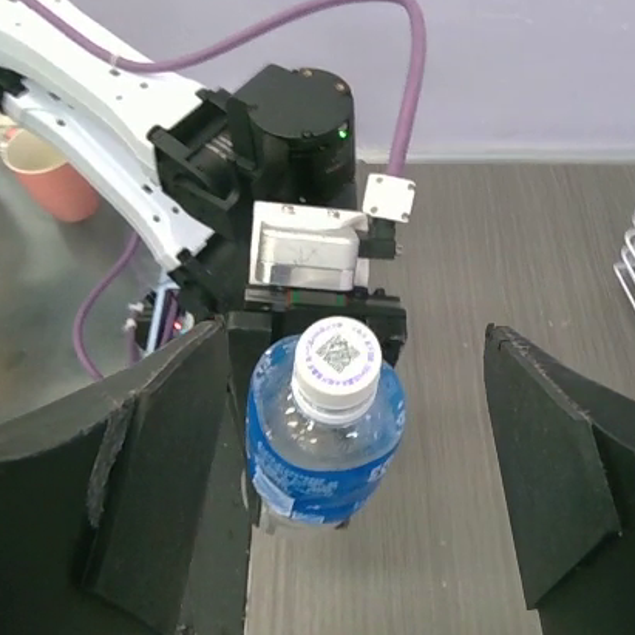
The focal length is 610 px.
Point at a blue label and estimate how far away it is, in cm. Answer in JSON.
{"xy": [311, 496], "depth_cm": 23.7}
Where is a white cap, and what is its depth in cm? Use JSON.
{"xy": [339, 353], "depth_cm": 20.2}
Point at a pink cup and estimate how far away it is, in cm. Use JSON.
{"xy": [40, 167], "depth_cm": 69.5}
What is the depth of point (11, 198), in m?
0.761
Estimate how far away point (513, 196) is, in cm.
78.3
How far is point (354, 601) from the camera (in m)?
0.522
